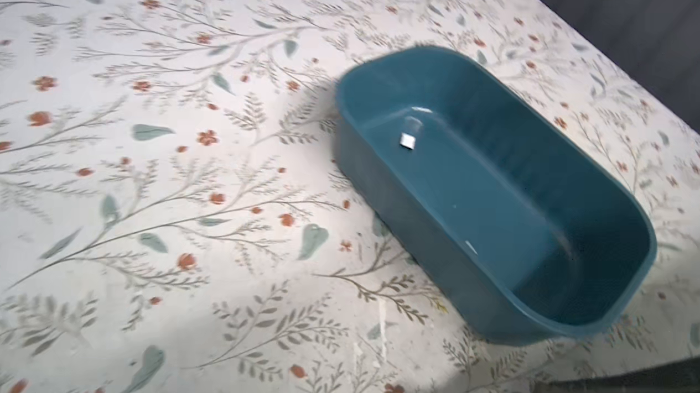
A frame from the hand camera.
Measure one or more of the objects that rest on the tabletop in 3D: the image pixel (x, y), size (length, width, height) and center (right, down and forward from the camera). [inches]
teal plastic bin: [530, 239]; [9.7, 6.7, 2.6]; [4.0, -0.4, 12.3] in

